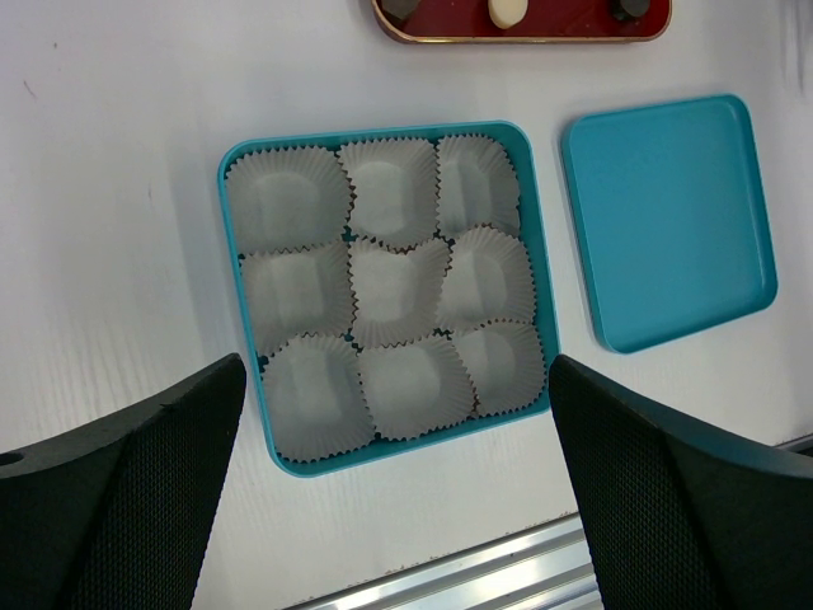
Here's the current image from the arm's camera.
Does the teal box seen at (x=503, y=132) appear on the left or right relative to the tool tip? right
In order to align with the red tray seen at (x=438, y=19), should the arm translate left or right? right
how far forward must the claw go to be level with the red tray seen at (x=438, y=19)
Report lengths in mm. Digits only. 286
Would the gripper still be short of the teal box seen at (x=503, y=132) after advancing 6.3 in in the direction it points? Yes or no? yes
